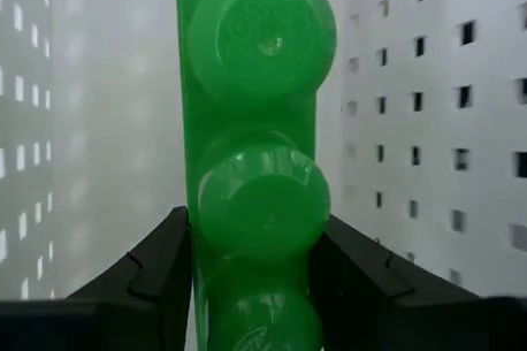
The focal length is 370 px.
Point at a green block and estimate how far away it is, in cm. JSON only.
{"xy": [256, 18], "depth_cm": 6.8}
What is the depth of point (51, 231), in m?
0.154
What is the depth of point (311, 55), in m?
0.069
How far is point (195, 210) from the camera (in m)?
0.086
